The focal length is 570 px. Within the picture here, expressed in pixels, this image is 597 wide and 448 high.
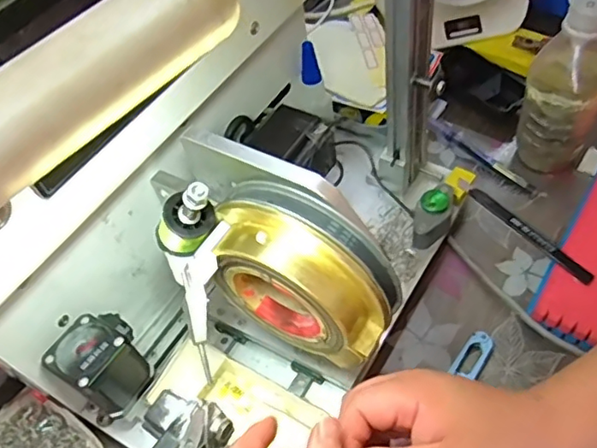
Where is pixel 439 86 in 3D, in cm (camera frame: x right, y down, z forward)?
(10.5, -10.1, 42.0)

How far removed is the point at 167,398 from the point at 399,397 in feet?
0.436

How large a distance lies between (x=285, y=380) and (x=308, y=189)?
0.661 ft

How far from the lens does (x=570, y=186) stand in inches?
21.01

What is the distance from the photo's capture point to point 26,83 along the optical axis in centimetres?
13.1

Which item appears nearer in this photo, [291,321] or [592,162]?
[291,321]

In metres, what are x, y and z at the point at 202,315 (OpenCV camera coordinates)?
(-0.051, 0.050, 0.313)

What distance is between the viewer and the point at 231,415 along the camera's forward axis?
42.1 centimetres

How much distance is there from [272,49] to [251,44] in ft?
0.384

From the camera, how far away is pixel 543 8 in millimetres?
678

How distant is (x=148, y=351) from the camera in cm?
46.3

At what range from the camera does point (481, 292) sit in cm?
48.6

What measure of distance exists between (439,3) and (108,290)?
18.05 inches

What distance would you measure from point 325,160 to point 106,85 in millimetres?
324

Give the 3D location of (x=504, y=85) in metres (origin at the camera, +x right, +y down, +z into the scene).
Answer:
(0.220, -0.147, 0.596)

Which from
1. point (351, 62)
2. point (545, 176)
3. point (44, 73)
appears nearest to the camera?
point (44, 73)

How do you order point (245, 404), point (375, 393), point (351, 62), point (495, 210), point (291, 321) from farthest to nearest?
point (351, 62)
point (495, 210)
point (245, 404)
point (291, 321)
point (375, 393)

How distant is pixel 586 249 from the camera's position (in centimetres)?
45.8

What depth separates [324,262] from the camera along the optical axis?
0.967 ft

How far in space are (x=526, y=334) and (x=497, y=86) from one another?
27.8cm

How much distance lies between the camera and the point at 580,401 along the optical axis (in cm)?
27.9

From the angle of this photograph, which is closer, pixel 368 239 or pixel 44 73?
pixel 44 73

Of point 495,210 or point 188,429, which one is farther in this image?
point 495,210
